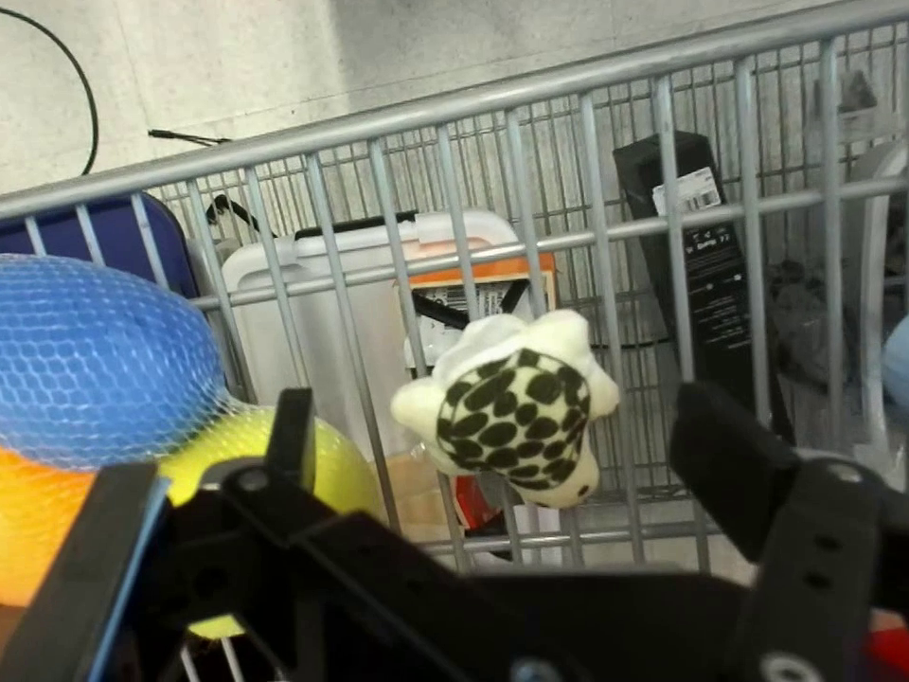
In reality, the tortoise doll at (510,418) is 6.2cm wide.
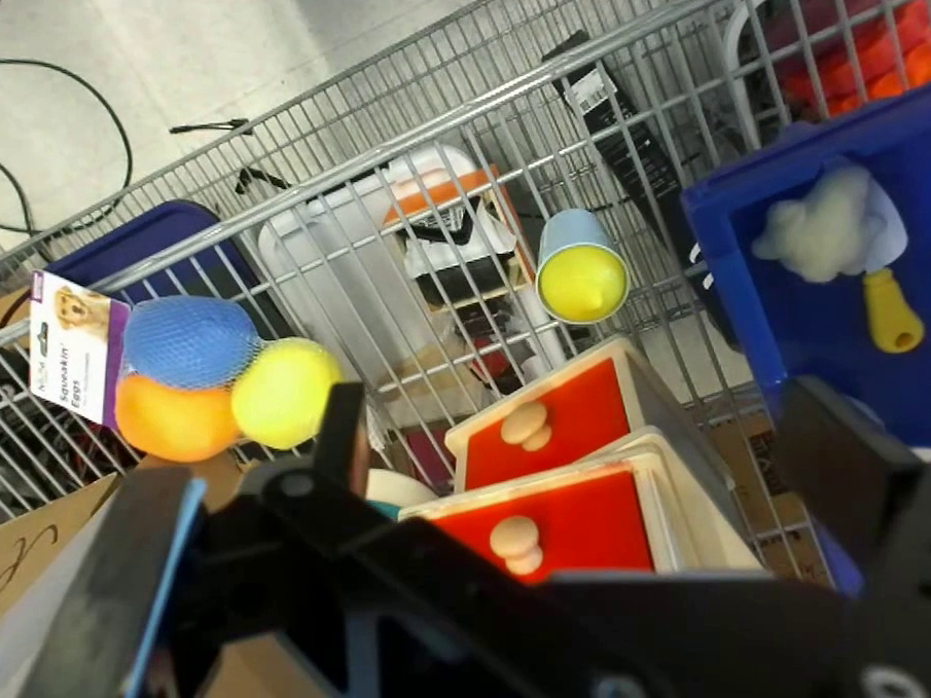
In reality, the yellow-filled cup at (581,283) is 4.6cm wide.
